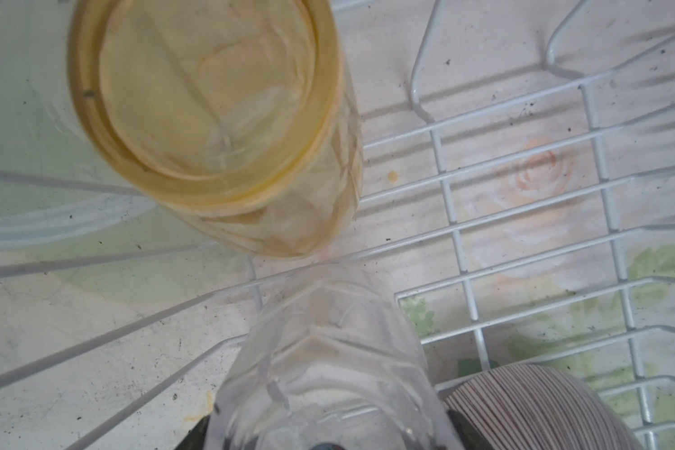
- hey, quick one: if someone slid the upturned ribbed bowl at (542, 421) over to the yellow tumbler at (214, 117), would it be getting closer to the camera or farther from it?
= closer
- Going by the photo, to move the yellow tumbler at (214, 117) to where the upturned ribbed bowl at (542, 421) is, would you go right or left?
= right
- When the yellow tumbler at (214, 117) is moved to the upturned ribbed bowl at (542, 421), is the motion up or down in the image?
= down
